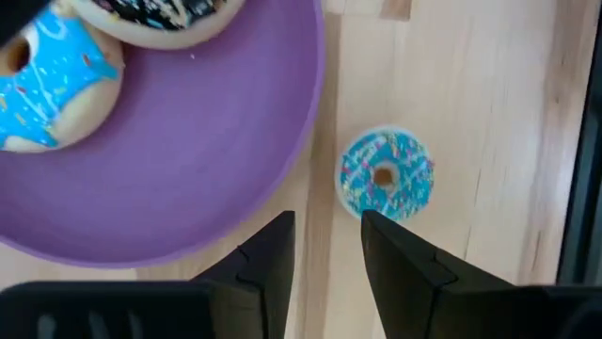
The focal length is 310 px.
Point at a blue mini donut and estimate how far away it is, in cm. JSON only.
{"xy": [388, 154], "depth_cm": 14.3}
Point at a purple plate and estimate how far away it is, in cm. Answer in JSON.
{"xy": [119, 201], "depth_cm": 15.4}
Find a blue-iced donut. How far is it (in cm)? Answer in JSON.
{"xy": [59, 93], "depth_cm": 12.3}
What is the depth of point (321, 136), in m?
0.157
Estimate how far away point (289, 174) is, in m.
0.159
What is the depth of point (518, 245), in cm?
16.3
